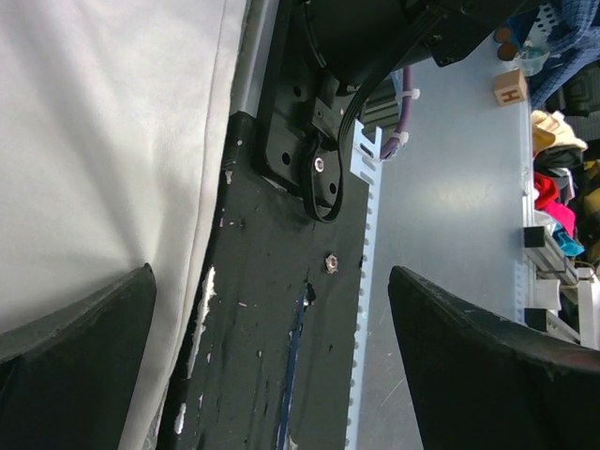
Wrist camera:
So how far away from us is the spot at (121, 297) in this picture? Tell me briefly. -> Seen from the camera, the spot at (121, 297) lies at a depth of 112 millimetres.
Depth reading at the spot at (518, 378)? Tell me briefly. -> The estimated depth of the spot at (518, 378) from the camera is 72 millimetres.
Work out how far the spot at (287, 214) is from the camera's viewpoint. Tell me briefly. -> The distance between the lens and the spot at (287, 214) is 212 millimetres.
